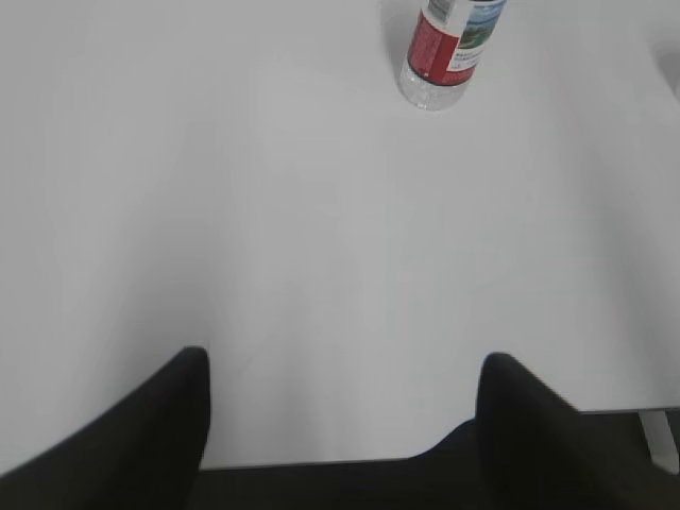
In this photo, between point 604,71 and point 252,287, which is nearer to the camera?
point 252,287

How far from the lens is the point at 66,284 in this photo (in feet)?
1.196

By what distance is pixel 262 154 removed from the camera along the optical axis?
444mm

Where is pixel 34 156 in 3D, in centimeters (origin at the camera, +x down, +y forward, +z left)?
(-6.7, 42.0, 24.6)

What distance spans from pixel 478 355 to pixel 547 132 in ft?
0.791

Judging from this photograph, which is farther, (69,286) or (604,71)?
(604,71)

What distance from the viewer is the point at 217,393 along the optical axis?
33.5 centimetres

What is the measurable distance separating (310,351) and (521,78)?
35.8 cm

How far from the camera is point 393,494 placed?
328 mm

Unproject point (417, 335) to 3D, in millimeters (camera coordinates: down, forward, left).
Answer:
(67, 369, -52)

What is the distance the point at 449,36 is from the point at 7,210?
0.362 meters

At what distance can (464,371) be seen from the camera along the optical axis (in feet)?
1.176

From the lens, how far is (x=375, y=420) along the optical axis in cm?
33.5

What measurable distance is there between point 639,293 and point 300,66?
35.7cm

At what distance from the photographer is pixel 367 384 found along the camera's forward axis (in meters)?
0.346

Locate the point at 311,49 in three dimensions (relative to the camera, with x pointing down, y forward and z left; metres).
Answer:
(-0.191, 0.523, 0.031)

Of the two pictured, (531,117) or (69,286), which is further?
(531,117)

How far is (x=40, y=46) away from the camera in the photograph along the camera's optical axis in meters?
0.488

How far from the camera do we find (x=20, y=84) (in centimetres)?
46.0

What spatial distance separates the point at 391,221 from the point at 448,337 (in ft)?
0.341

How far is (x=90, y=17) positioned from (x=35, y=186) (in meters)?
0.210
